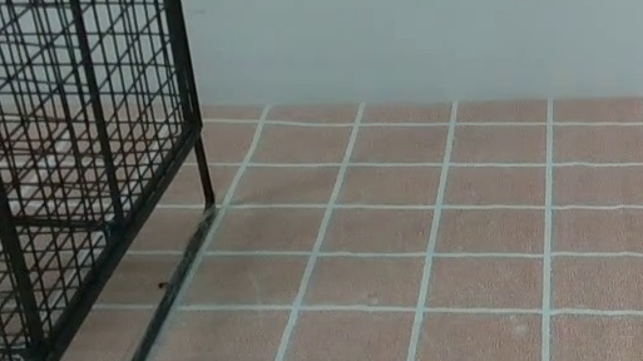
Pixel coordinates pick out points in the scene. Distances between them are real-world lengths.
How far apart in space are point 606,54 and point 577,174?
9.2 cm

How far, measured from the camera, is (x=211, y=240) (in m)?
0.513

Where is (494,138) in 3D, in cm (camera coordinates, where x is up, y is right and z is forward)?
(2.2, 8.7, 57.4)

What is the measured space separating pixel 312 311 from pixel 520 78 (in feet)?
0.702

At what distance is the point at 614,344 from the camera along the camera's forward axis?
411 mm

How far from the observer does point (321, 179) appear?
55.4 cm

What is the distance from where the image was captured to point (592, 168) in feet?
1.748

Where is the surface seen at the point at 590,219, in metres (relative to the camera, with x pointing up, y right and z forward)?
(-0.017, 0.118, 0.492)

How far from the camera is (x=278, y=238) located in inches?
19.95

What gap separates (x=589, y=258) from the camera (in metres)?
0.465

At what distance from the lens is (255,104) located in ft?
2.091

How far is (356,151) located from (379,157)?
14 millimetres

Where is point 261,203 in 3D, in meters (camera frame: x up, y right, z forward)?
(-0.011, -0.028, 0.537)

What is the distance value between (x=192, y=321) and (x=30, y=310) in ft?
0.310

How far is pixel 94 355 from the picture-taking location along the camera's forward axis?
1.455ft

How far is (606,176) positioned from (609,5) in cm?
10.1

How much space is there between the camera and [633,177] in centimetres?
52.1
